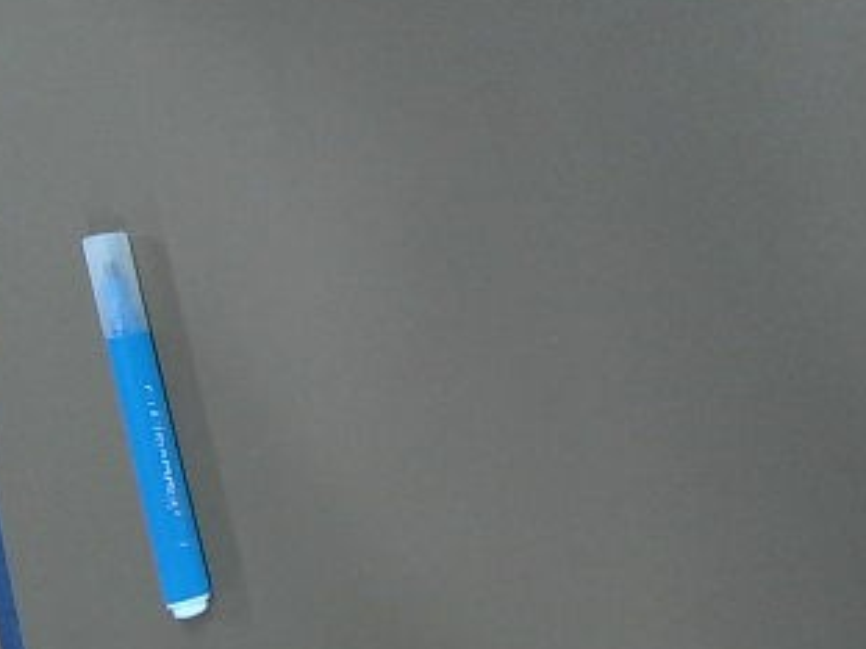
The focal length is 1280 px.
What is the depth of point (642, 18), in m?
0.39
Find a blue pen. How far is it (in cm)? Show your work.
Location: (167, 503)
Edges: (105, 232), (192, 617)
Size in pixels = √((192 - 105)² + (617 - 232)²) = 395 px
True size ≈ 13.4 cm
Depth = focal length · true size / size in pixels = 1280 · 13.4 / 395 = 43.4 cm
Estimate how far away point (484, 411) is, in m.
0.41
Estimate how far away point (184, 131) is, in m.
0.44
